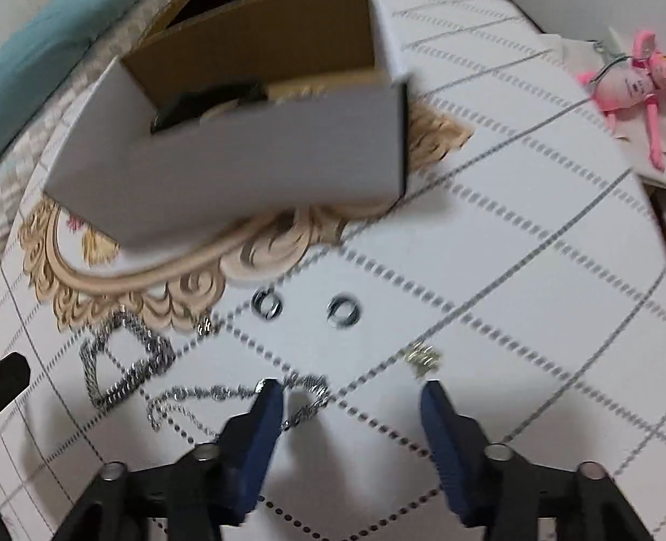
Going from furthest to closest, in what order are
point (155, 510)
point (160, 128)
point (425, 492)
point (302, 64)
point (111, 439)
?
point (302, 64) → point (160, 128) → point (111, 439) → point (425, 492) → point (155, 510)

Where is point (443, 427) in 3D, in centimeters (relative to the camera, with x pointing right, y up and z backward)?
(3.1, -4.3, -8.1)

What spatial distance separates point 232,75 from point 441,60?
0.472 ft

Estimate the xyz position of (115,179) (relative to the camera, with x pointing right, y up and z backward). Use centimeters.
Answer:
(-9.7, 4.3, -12.2)

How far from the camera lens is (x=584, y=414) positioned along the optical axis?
0.337 feet

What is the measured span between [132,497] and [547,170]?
22.0 centimetres

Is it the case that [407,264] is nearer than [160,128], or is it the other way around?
[407,264]

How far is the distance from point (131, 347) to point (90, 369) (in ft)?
0.131

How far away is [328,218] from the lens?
157 mm

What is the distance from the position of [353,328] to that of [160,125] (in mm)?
163

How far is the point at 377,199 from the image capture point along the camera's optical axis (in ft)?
0.507

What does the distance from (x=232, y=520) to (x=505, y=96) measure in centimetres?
24.3

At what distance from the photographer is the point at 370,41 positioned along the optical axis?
0.574 ft

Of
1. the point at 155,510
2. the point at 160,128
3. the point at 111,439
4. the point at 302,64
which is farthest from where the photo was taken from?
the point at 302,64

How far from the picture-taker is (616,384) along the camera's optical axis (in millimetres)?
103

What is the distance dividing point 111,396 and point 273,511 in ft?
0.357

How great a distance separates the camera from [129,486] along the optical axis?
2.38 inches

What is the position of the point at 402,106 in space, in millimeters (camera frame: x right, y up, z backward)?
(22, 56, -101)

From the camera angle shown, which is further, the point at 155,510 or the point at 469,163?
the point at 469,163

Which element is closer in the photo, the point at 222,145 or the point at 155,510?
the point at 155,510

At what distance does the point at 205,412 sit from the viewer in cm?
13.4

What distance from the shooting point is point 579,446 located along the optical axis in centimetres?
9.8

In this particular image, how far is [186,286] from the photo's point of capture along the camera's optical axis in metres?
0.159
